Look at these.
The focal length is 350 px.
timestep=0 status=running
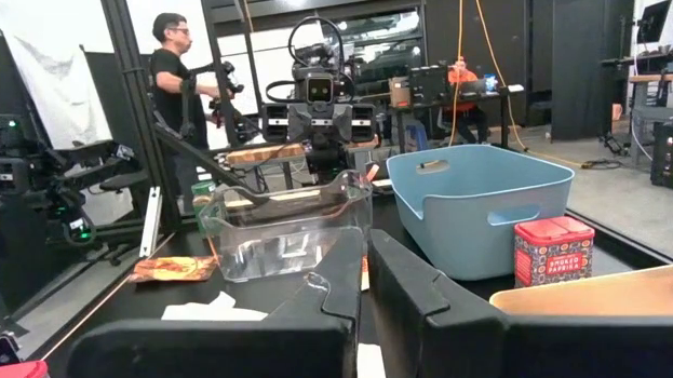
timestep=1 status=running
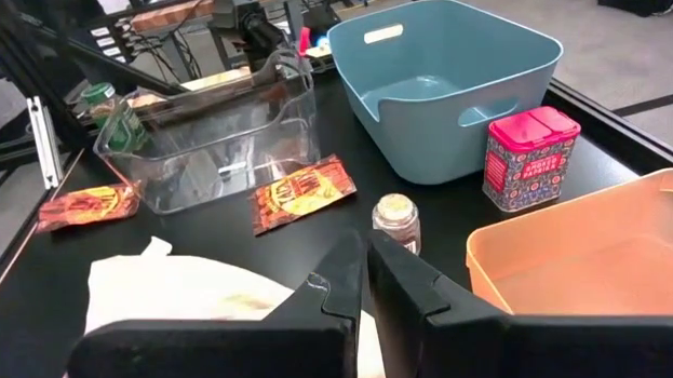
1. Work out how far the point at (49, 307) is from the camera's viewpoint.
About 0.36 m
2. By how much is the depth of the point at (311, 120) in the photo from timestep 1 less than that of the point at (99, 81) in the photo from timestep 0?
2.58 m
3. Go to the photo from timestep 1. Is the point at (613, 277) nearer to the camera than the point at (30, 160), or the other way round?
The point at (613, 277)
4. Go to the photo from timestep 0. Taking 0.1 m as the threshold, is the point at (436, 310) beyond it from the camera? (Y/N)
N
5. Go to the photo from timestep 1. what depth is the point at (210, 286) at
About 0.31 m
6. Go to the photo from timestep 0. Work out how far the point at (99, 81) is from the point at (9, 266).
About 1.62 m
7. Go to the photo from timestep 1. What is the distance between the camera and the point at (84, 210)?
About 0.46 m
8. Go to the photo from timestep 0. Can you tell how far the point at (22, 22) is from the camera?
About 2.43 m
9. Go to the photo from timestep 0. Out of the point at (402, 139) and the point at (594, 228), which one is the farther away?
The point at (402, 139)
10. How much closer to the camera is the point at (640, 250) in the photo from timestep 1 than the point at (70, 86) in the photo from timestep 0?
2.45 m
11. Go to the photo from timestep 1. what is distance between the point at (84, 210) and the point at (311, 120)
About 0.33 m
